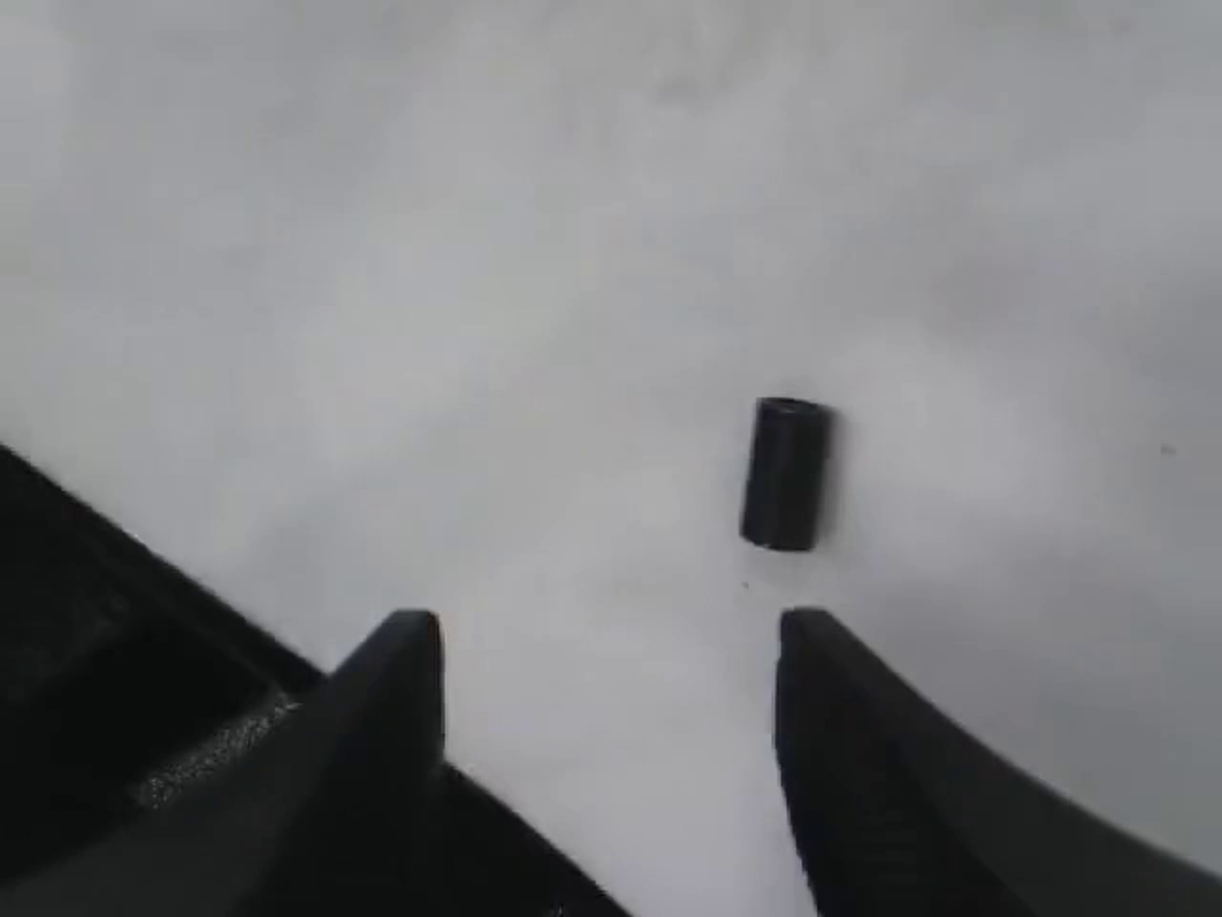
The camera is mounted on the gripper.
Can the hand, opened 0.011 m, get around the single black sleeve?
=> No
